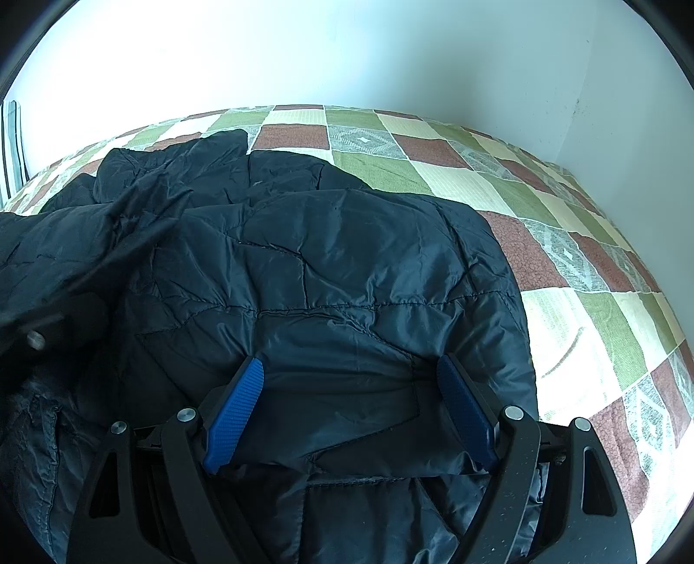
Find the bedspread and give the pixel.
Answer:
[586, 304]

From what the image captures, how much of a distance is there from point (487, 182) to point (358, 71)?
1.236ft

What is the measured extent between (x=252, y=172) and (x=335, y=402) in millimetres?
179

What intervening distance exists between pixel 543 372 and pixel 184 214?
252 mm

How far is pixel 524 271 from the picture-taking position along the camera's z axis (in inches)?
7.23

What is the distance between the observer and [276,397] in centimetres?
10.2

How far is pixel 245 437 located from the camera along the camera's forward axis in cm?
8.8

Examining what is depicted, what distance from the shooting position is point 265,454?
85 mm

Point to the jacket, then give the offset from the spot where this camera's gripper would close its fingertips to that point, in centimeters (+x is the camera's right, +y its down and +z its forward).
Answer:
(347, 260), offset (-0.3, -5.1, 0.4)

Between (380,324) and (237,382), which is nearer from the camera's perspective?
(237,382)

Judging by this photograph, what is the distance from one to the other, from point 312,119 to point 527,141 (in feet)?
1.92

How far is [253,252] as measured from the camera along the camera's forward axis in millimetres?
136

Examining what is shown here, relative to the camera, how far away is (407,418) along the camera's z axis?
0.330 feet

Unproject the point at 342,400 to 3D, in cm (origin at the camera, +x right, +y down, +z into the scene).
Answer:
(-0.3, 4.5, 10.4)

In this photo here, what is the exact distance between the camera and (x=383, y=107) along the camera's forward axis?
0.48 meters

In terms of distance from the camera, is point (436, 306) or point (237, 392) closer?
point (237, 392)

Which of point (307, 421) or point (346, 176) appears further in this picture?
point (346, 176)

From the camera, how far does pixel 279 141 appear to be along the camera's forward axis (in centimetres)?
29.1

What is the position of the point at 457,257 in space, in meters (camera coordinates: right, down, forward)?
(0.058, -0.018, 0.136)
